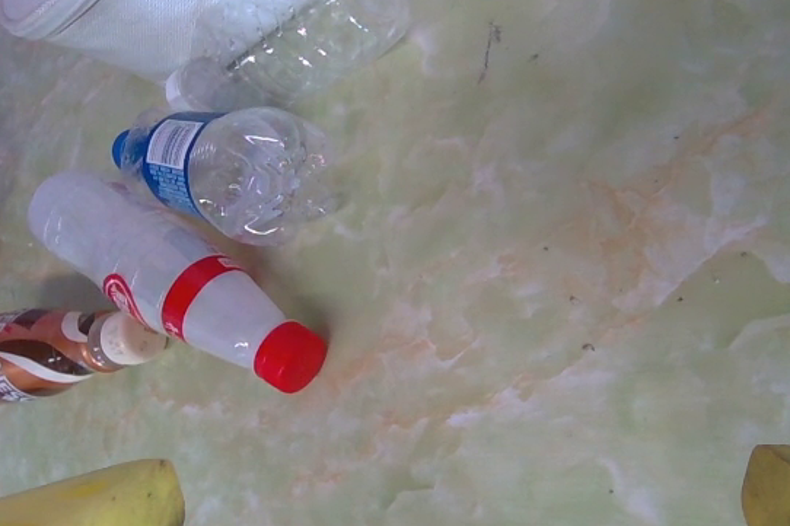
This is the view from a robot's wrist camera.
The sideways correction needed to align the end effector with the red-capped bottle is 0.129 m left.
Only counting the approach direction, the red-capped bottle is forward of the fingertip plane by 0.170 m.
